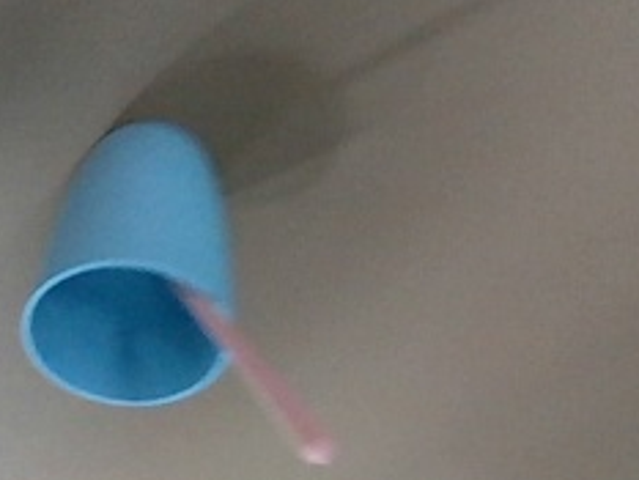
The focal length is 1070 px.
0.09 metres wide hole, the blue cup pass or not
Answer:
yes
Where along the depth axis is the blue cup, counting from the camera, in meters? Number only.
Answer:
0.439
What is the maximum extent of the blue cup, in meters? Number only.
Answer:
0.116
